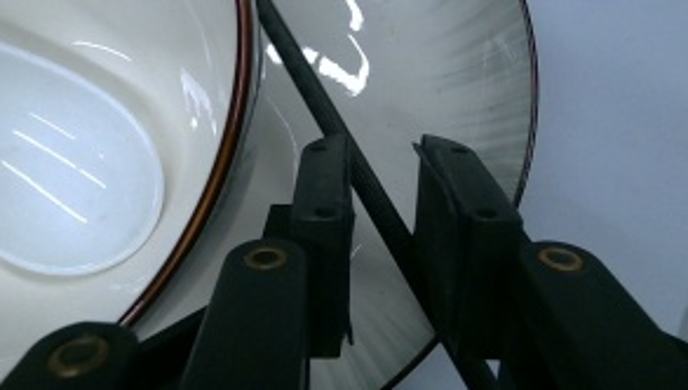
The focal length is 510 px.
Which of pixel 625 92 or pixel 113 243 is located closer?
pixel 113 243

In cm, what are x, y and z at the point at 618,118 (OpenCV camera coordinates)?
(8.0, -2.2, 14.8)

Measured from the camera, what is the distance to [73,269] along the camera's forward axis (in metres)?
0.128

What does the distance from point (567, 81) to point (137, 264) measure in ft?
0.426

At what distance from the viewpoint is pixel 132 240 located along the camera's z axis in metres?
0.126

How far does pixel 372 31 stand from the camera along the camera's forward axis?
14.4cm

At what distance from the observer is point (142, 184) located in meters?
0.125

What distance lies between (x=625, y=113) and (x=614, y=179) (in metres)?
0.020

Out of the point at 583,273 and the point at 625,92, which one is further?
the point at 625,92

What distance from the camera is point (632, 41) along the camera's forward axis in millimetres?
152

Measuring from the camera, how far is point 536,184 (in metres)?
0.146

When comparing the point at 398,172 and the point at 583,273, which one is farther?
the point at 398,172

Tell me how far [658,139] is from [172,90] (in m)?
0.137

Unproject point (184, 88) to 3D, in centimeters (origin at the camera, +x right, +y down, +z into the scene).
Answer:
(-4.0, -2.7, 12.6)

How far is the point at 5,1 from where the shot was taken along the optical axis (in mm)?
118

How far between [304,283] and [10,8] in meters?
0.108

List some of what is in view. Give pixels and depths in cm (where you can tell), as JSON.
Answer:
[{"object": "bowl", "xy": [149, 8]}, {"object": "plate", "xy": [430, 29], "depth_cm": 14.0}]

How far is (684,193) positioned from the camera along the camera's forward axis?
0.146 metres
